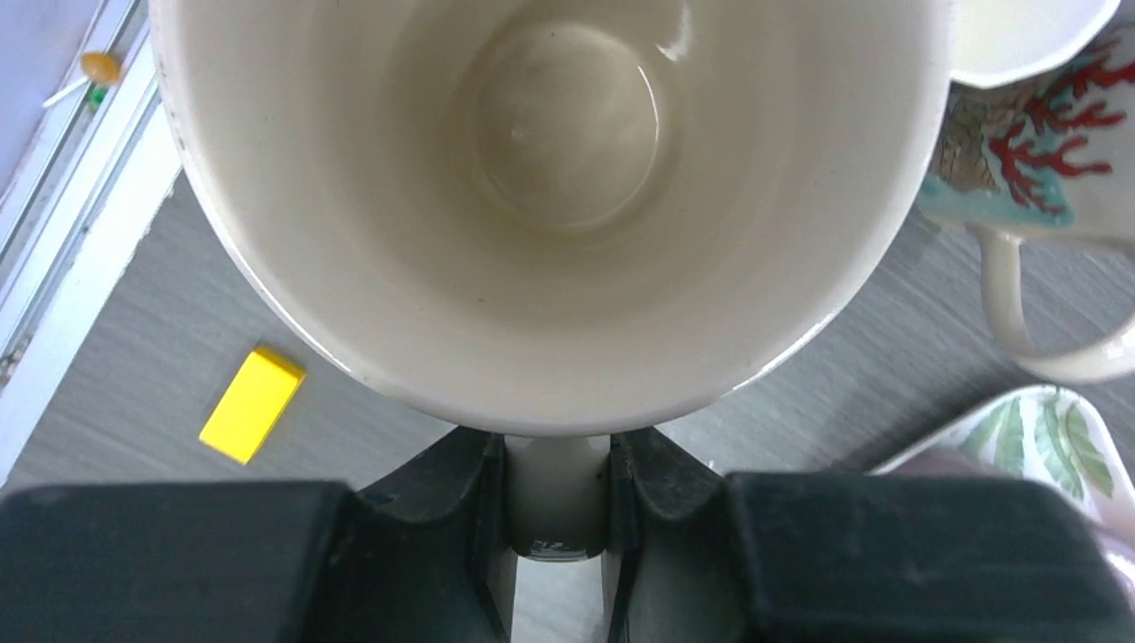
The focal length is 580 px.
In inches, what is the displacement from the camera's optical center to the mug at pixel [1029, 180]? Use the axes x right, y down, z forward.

[6.6, -2.1, 8.1]

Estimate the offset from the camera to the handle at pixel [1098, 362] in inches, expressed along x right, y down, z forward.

[6.7, 0.5, 7.2]

